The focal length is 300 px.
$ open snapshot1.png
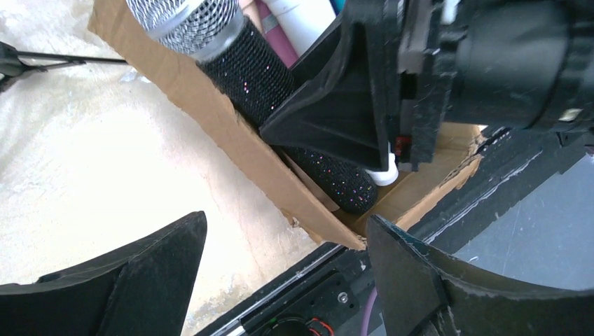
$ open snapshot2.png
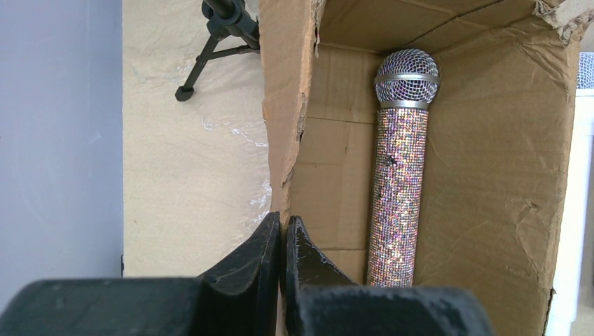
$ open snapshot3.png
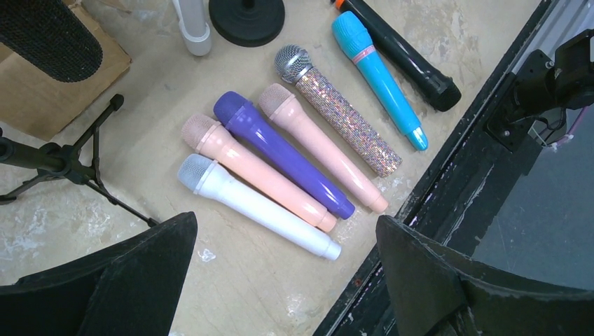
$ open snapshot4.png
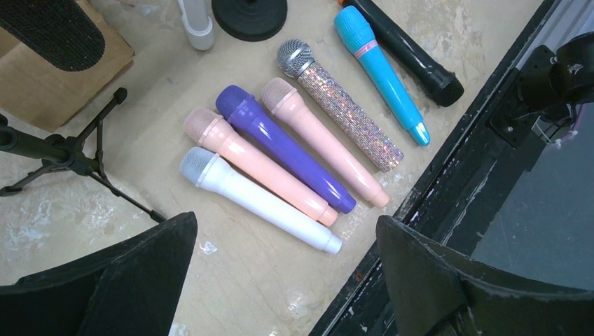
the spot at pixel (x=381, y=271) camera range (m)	0.441
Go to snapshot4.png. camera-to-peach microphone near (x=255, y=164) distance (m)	0.391
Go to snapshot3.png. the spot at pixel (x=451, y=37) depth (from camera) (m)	0.520
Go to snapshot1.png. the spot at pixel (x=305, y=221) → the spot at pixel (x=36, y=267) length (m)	0.254
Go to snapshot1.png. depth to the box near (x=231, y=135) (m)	0.212
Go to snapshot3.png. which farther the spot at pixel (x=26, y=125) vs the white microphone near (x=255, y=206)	white microphone near (x=255, y=206)
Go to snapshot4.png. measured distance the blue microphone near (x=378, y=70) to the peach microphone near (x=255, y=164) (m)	0.229
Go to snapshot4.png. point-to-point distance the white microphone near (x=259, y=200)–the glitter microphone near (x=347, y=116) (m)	0.166
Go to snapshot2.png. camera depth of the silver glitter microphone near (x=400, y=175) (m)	0.248
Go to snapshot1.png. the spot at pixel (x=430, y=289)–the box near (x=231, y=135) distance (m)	0.167
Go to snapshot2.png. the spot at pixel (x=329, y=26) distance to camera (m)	0.222
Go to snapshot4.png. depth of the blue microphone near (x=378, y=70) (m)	0.444
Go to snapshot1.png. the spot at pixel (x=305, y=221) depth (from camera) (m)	0.260
